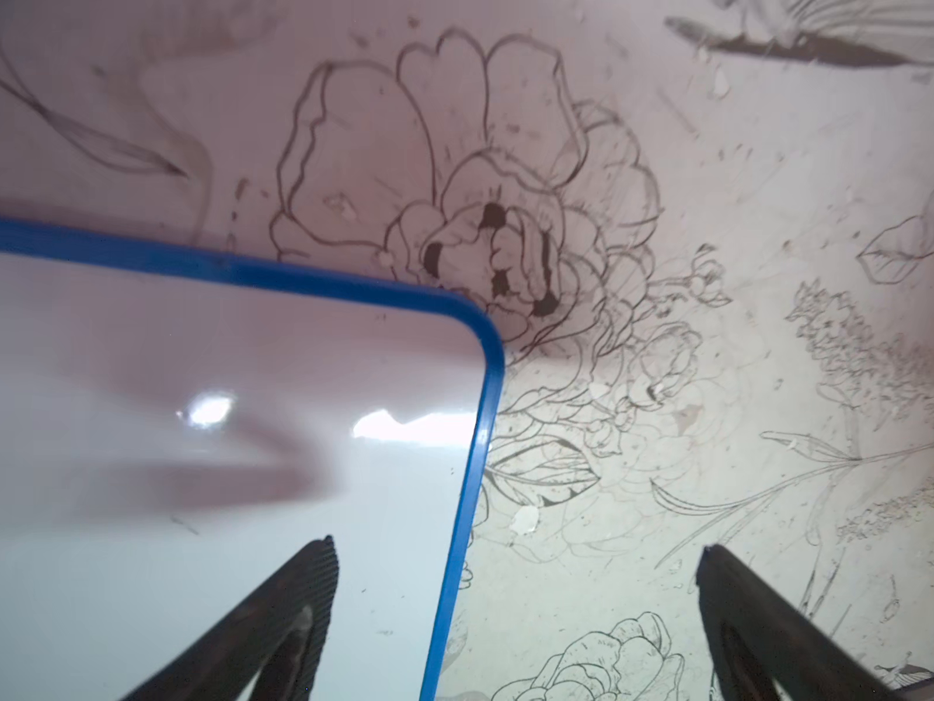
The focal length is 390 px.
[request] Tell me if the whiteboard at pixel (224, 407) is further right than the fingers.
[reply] no
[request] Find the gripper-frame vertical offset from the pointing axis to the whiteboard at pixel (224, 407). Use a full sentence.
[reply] The up/down move of the end effector in its own frame that lines it up with the whiteboard at pixel (224, 407) is 0.030m up.
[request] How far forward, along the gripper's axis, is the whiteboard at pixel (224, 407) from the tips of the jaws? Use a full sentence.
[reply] The forward distance from the fingertips along the tool axis to the whiteboard at pixel (224, 407) is 0.019m.
